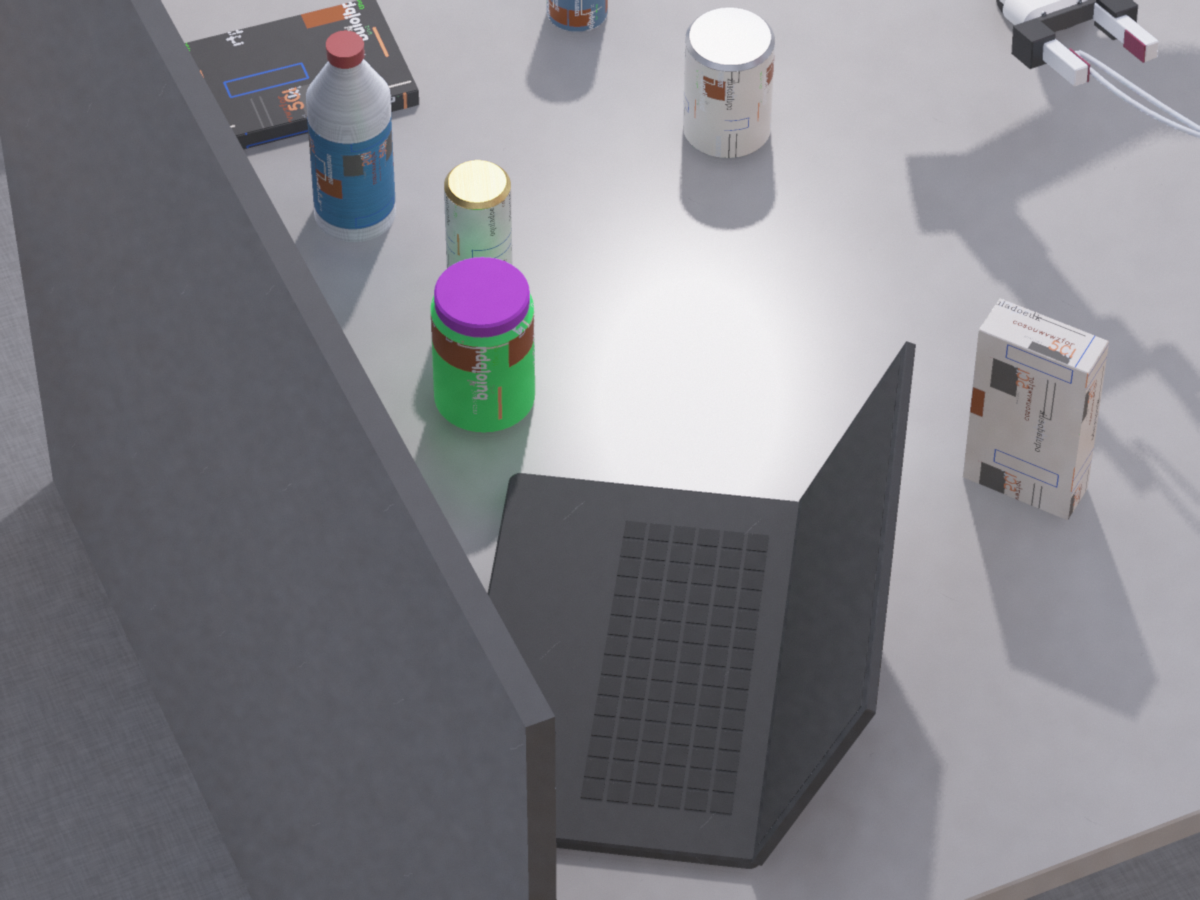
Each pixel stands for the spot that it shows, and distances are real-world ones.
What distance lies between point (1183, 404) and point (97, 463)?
105.4cm

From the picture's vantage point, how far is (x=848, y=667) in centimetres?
291.6

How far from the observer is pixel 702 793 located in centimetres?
303.4

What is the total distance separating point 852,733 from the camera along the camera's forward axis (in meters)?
2.863

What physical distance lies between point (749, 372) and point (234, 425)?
0.436 meters

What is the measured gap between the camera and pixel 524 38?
3.561m

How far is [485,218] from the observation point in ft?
10.698

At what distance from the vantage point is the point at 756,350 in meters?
3.331

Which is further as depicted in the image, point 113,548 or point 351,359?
point 113,548

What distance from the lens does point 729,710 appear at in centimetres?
308.4

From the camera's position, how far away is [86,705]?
3.915 m

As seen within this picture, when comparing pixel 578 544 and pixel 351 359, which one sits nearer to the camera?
pixel 351 359

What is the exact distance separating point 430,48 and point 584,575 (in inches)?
23.63

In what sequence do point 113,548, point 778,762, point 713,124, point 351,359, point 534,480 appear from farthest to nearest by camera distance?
point 113,548 → point 713,124 → point 534,480 → point 778,762 → point 351,359

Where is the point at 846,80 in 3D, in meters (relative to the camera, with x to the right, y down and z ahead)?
(0.210, -0.314, 3.529)

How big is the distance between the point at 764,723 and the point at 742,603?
0.113 metres

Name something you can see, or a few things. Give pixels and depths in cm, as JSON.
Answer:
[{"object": "jar", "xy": [483, 345], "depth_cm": 318.9}, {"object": "box", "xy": [1034, 408], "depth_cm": 314.4}]

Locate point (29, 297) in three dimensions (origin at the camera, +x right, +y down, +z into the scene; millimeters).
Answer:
(-531, -142, 3862)
